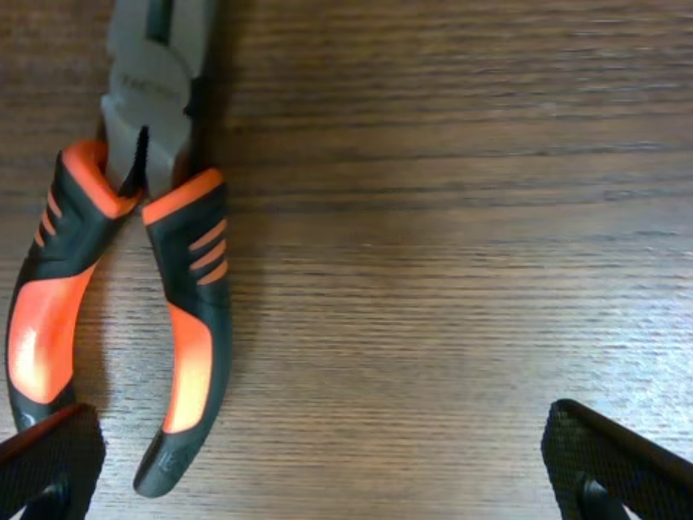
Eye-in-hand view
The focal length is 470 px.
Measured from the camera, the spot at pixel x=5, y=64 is 100 mm away.
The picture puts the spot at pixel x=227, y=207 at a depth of 112 mm.
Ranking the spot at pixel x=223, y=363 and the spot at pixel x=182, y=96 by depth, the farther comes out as the spot at pixel x=223, y=363.
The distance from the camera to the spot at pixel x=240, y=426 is 136 mm.
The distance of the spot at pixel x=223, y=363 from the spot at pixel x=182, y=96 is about 61 mm.
